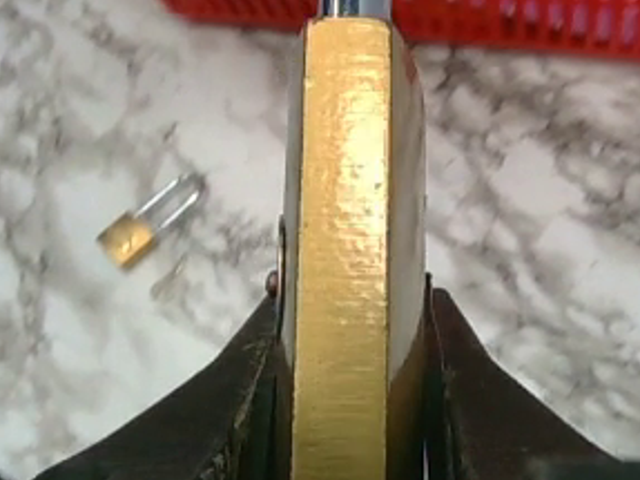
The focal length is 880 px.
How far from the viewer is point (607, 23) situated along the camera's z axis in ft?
1.636

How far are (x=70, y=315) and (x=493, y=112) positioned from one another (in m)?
0.286

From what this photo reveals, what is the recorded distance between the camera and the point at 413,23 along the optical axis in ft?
1.819

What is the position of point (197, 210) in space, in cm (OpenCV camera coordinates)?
(-7.6, -1.9, 55.7)

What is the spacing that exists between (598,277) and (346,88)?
0.406m

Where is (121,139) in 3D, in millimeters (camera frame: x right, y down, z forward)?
(-134, -69, 606)

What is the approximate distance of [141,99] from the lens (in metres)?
0.620

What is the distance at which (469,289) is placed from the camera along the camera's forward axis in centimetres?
48.0

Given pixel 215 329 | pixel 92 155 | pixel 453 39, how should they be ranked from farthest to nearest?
pixel 92 155 > pixel 453 39 > pixel 215 329

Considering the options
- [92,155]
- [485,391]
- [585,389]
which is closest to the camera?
[485,391]

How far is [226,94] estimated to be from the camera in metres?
0.602

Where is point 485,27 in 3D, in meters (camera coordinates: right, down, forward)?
(0.104, -0.133, 0.537)

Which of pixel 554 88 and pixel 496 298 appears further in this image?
pixel 554 88

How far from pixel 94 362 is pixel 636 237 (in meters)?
0.315

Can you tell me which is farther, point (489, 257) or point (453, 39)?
point (453, 39)

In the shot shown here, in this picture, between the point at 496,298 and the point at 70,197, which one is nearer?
the point at 496,298

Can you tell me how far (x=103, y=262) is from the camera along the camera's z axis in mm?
556

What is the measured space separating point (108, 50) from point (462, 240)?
12.51 inches

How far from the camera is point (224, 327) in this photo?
51.0cm

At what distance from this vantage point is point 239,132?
0.581m

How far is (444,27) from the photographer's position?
0.549 meters

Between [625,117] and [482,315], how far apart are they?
154mm

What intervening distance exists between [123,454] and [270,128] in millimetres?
501
